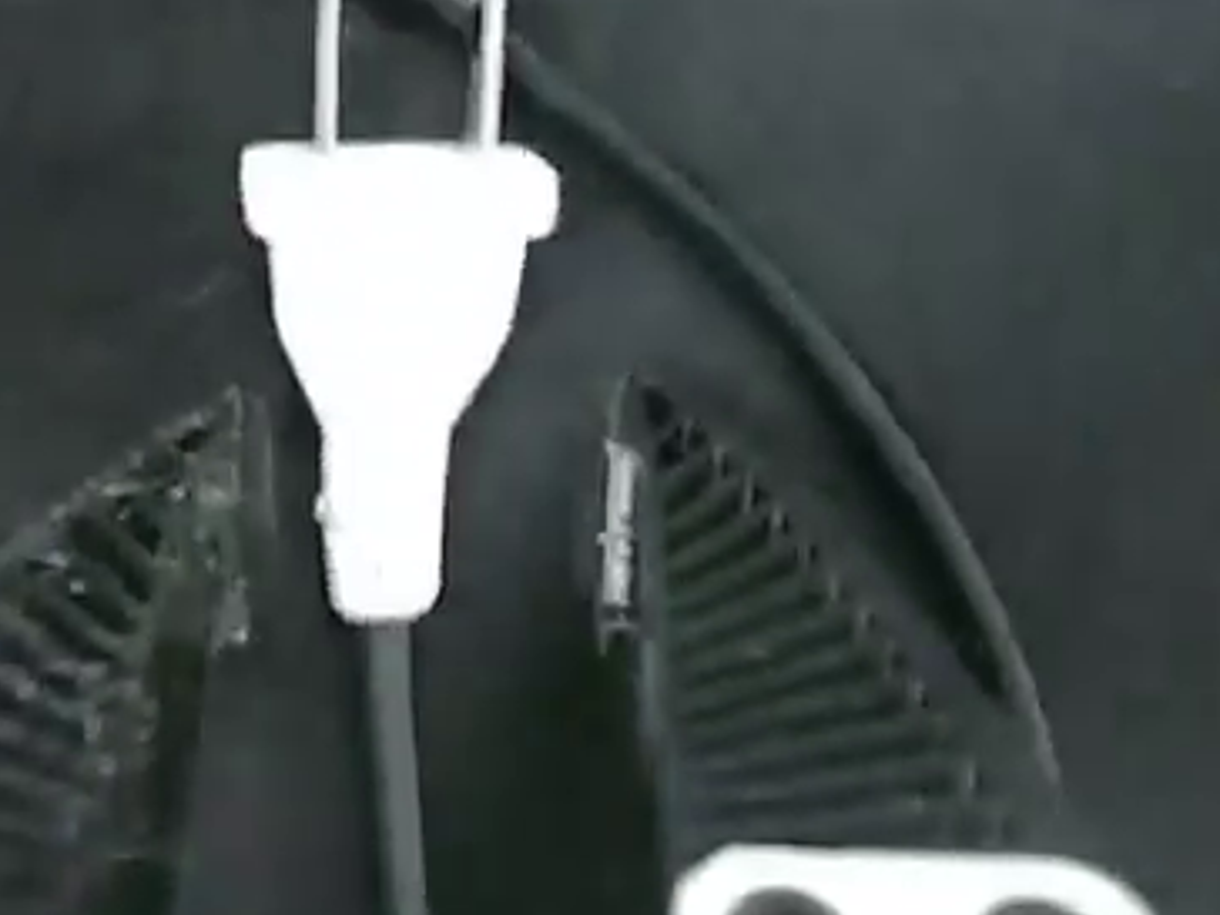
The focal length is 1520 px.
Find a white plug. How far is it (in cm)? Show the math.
Pixel: (400, 239)
Edges: (277, 314), (519, 260)
Span in the image = √((519 - 277)² + (314 - 260)²) = 248 px
True span ≈ 2.0 cm
Distance from the camera = focal length × true span / span in the image = 1520 × 2.0 / 248 = 12.3 cm
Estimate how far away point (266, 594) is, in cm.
12.9
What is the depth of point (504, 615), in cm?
13.1
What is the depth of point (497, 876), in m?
0.135
